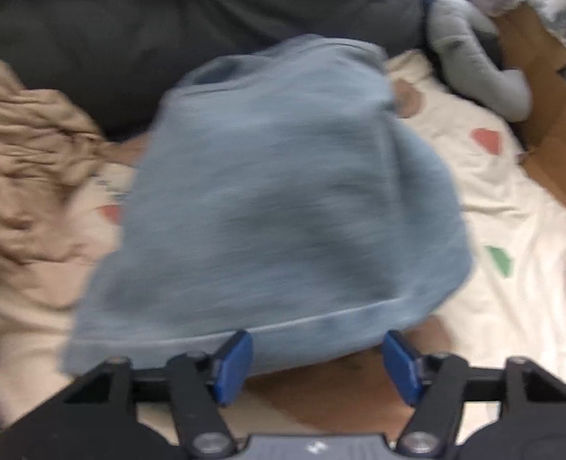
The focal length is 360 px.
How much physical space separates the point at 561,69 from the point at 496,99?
0.864ft

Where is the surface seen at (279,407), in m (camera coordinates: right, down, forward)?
(-0.005, 0.130, 0.238)

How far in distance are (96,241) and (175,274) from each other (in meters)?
0.159

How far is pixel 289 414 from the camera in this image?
9.33 inches

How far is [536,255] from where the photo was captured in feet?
1.380

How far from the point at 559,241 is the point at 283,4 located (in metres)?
0.563

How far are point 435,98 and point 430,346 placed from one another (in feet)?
1.451

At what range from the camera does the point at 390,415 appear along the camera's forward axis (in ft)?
0.826

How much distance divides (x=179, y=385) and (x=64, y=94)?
1.246 feet

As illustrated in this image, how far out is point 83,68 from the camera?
322 millimetres

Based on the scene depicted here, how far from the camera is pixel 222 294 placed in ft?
0.581

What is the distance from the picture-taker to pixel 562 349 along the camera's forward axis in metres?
0.322

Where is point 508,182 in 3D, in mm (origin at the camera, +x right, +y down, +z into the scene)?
(363, -84, 490)

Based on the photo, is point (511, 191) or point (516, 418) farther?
point (511, 191)

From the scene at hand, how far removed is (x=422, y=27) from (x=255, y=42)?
313 millimetres

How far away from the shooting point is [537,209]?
0.482m

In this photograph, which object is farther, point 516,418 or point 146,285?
point 146,285

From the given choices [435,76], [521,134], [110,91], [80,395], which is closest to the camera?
[80,395]

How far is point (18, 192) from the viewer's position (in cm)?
24.8

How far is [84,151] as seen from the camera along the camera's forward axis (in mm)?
338

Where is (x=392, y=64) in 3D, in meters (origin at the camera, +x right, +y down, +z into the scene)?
(0.187, -0.295, 0.559)

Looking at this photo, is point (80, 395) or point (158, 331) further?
point (158, 331)

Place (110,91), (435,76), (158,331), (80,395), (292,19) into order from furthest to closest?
1. (435,76)
2. (292,19)
3. (110,91)
4. (158,331)
5. (80,395)
